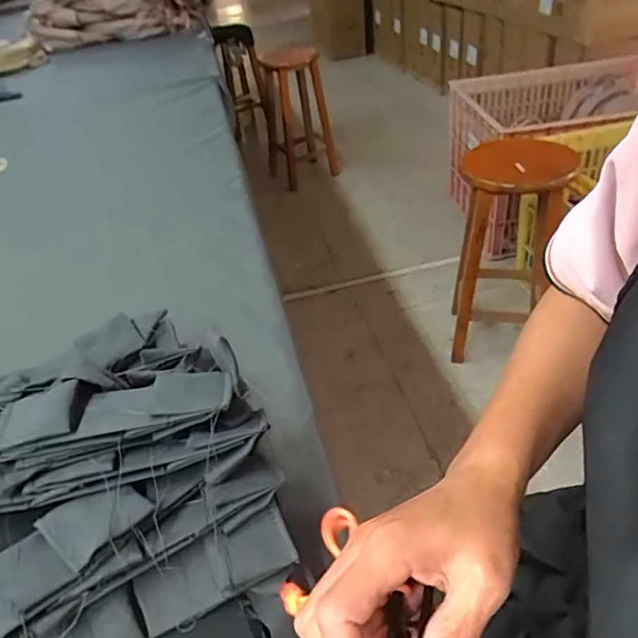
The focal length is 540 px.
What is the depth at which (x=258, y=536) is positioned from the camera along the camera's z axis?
0.339 metres

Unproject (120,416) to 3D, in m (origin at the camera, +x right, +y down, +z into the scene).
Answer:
(-0.126, 0.062, 0.343)

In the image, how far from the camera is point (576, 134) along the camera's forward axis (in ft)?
5.462

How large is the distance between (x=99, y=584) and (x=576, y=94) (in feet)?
8.068

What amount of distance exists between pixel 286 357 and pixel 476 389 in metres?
1.116

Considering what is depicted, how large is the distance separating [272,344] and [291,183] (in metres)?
2.038

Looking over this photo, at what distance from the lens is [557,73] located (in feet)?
7.105

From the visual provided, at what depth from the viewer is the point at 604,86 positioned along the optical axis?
219.7 cm

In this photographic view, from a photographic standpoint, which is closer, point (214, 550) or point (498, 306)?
point (214, 550)

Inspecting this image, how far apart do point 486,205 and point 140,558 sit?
4.083 ft

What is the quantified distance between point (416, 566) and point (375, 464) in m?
1.206

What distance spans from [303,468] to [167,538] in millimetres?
154

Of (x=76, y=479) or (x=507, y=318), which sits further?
(x=507, y=318)

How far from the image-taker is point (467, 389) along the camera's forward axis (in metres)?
1.585

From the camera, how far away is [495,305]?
71.05 inches

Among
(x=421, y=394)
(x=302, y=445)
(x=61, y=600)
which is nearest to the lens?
(x=61, y=600)

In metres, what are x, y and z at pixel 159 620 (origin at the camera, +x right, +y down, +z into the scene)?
(-0.093, 0.175, 0.314)

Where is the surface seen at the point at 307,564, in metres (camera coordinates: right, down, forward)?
(-0.008, 0.166, 0.365)

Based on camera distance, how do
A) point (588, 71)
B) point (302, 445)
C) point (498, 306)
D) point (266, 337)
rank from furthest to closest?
1. point (588, 71)
2. point (498, 306)
3. point (266, 337)
4. point (302, 445)

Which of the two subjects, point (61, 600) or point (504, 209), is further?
point (504, 209)

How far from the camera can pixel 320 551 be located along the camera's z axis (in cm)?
38.4

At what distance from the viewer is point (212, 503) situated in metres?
0.333

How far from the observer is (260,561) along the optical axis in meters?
0.330
